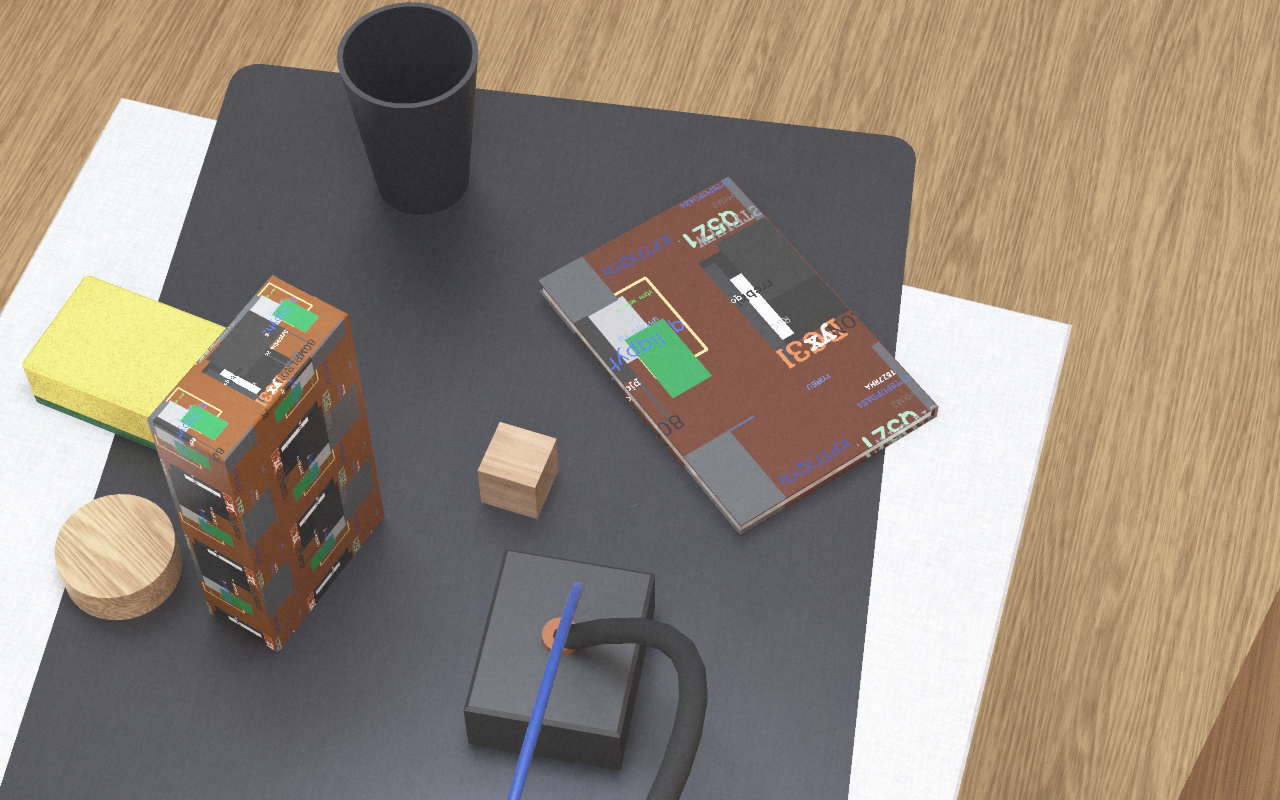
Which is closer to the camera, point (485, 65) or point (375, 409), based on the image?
point (375, 409)

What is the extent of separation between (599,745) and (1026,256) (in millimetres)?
1268

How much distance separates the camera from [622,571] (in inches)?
43.17

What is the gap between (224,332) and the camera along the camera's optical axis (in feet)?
3.30

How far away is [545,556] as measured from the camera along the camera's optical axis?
110.2 centimetres

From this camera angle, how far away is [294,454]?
3.376ft

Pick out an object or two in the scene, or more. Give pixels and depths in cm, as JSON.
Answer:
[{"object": "book", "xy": [736, 354], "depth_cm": 120.0}, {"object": "cylinder", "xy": [118, 557], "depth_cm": 111.9}]

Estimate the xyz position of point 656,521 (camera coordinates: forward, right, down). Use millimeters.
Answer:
(1157, 8, 61)

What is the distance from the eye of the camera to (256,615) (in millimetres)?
1093

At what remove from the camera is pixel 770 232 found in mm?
1244

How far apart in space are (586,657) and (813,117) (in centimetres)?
133.4

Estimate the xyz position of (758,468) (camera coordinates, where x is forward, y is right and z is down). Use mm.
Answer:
(1162, 60, 34)

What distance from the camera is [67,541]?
112.4 cm

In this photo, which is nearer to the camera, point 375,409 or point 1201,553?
point 375,409

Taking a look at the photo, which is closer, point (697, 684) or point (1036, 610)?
point (697, 684)

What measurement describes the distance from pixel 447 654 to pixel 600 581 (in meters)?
0.09

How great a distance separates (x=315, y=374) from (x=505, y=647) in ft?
0.53

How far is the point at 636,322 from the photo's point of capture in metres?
1.21
